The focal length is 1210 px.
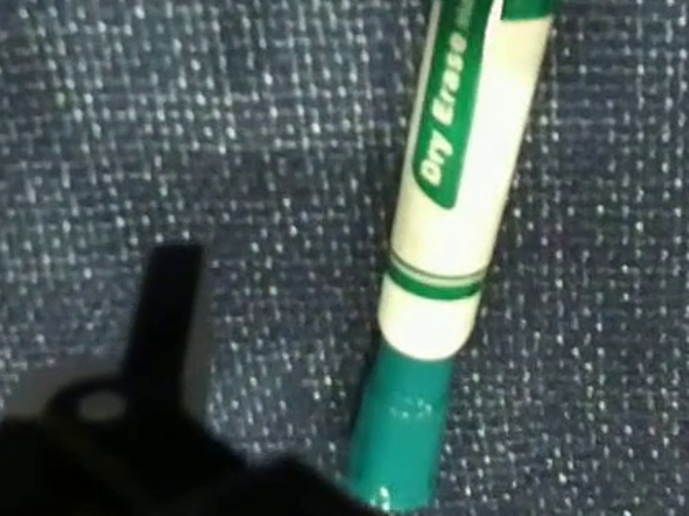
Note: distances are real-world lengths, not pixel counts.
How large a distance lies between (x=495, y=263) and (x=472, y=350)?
0.78 inches

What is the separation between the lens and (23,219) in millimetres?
212

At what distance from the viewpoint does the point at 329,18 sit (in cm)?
19.5

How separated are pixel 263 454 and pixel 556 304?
0.065m

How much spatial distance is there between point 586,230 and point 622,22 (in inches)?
1.60

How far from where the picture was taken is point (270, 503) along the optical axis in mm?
96

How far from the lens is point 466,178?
0.194 m

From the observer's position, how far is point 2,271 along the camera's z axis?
0.217 metres

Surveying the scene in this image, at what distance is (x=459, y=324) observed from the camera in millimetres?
214

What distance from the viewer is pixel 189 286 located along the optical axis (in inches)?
5.67

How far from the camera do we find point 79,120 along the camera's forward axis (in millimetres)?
202

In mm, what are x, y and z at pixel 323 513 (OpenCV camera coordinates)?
(-2, 20, 95)

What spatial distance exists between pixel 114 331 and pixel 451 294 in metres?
0.064

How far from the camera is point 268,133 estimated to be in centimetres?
20.5

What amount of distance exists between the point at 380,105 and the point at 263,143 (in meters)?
0.021

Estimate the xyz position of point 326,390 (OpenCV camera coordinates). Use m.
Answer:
(-0.004, 0.025, 0.237)

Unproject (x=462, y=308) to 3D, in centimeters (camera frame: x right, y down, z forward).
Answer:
(2.0, 0.8, 21.1)
